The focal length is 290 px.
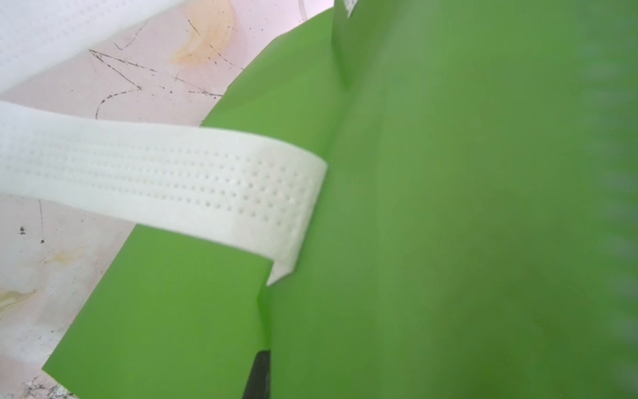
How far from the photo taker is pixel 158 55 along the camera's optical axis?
25.6cm

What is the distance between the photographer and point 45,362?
14.9 centimetres

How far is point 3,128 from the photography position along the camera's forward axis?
80mm

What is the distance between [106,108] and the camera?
21.8 cm

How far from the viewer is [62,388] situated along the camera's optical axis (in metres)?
0.159

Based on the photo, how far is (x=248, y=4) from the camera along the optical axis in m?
0.338

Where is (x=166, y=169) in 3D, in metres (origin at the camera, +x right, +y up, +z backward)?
(-0.043, 0.008, -0.077)

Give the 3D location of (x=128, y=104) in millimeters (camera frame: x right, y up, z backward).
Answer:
(-163, 76, -229)

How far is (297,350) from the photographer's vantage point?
70 mm

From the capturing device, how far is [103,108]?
0.216 m

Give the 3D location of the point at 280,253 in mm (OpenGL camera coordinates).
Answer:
(-11, -14, -80)

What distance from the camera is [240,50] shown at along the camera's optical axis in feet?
1.022
